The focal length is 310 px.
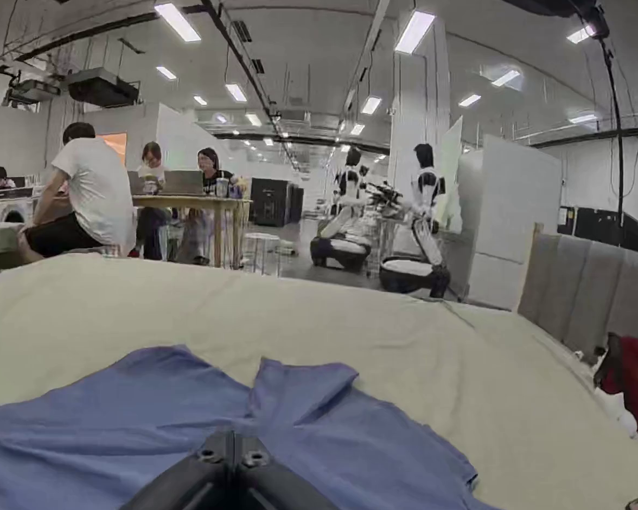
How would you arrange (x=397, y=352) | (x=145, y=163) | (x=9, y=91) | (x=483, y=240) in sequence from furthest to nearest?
1. (x=9, y=91)
2. (x=483, y=240)
3. (x=145, y=163)
4. (x=397, y=352)

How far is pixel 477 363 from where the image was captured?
0.622 m

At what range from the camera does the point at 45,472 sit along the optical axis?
153 mm

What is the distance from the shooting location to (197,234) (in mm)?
2469

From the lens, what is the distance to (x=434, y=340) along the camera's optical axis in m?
0.735

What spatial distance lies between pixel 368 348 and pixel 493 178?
298.8cm

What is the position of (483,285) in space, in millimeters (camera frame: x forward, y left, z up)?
(3017, -1743, -256)

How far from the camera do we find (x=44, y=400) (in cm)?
25.1

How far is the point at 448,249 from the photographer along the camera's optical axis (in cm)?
376.6

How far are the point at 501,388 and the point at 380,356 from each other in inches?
10.39

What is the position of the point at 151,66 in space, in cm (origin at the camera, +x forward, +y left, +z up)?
(712.9, 442.8, 576.9)

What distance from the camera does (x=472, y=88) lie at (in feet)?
22.690

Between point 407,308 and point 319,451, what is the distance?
2.416 feet

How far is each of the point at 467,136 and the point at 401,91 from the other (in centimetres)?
376.2

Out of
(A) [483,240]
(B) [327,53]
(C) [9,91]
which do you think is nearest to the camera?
(A) [483,240]

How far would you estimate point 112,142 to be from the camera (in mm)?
6171

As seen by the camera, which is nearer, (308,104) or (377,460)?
(377,460)

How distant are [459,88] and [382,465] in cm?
895.1

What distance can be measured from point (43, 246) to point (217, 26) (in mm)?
4457

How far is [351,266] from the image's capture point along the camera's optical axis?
12.660ft

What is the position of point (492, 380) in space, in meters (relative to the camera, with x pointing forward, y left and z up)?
(0.553, -0.375, -0.236)

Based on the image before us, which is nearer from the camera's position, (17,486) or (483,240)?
(17,486)

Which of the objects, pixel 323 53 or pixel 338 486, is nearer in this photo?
pixel 338 486
